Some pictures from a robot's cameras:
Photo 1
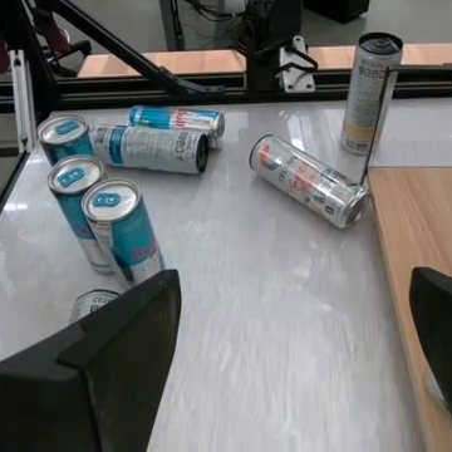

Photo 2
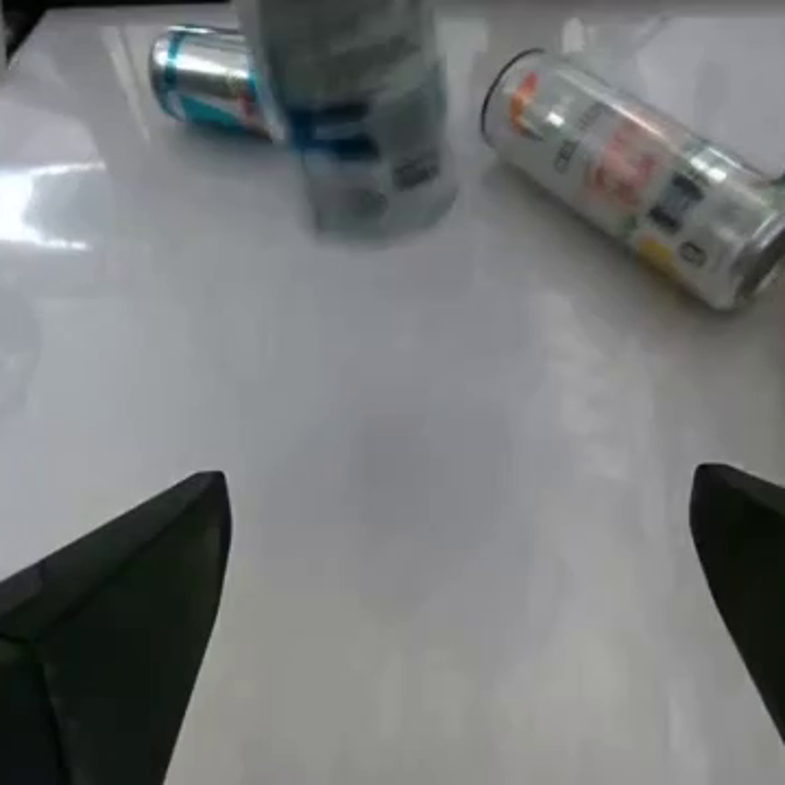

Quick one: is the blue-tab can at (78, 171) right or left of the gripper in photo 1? left
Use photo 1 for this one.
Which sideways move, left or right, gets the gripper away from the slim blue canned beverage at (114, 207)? right
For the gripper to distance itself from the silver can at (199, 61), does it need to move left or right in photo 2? right
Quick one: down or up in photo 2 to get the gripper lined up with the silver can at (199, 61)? up
